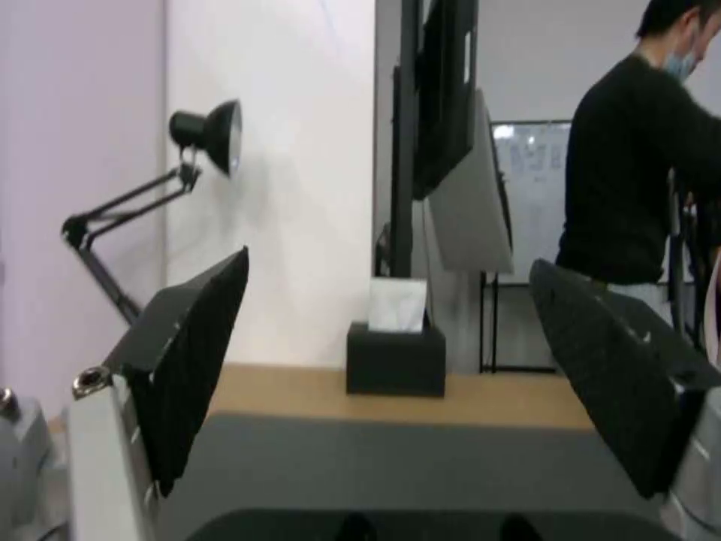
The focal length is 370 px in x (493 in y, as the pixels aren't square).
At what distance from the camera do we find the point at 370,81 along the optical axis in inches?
35.71

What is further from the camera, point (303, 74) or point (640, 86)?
point (640, 86)

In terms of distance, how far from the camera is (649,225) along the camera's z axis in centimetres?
124.0

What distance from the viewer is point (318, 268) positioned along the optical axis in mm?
935

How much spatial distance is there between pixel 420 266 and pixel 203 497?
9.170 feet

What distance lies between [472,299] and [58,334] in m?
2.87

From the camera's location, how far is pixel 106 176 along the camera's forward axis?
0.95m

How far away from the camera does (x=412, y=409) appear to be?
707 mm

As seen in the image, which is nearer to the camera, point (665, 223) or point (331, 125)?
point (331, 125)

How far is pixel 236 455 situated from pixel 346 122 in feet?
2.11

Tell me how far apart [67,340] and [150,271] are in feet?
0.81

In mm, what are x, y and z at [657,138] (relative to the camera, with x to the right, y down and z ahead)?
(939, -322, 1138)

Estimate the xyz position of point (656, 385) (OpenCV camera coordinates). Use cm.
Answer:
(6.4, 1.8, 7.9)

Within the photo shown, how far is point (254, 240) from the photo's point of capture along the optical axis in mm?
952

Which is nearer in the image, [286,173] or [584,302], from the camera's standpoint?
[584,302]

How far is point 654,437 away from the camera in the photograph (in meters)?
0.08

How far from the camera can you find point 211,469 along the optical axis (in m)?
0.48

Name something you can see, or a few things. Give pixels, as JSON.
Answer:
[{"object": "mat", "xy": [375, 466]}]
